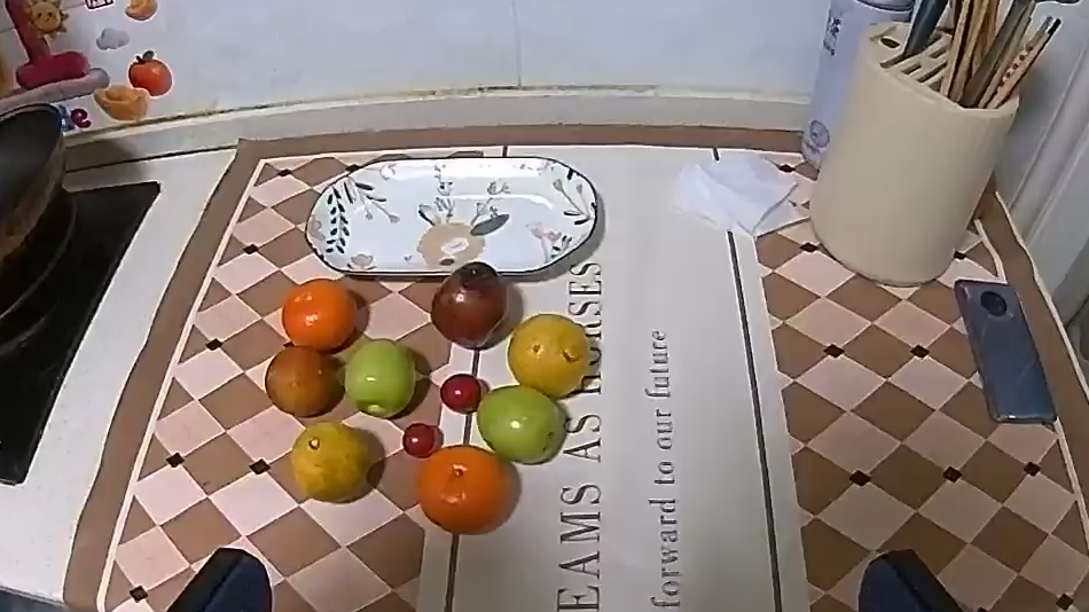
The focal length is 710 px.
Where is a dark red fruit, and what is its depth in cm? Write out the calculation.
Position in the image: (471, 300)
Opposite edges: (445, 338), (496, 272)
Size in pixels = √((496 − 445)² + (338 − 272)²) = 83 px
Actual size ≈ 6.7 cm
Depth = focal length × actual size ÷ size in pixels = 710 × 6.7 ÷ 83 = 57.3 cm
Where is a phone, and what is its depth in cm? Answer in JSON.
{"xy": [1005, 365], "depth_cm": 55.9}
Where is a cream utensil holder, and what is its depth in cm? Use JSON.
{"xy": [913, 179], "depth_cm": 53.0}
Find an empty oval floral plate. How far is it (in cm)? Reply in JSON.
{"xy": [456, 228], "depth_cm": 67.1}
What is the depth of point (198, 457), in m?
0.536
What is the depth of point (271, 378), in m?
0.532
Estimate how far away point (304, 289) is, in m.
0.579
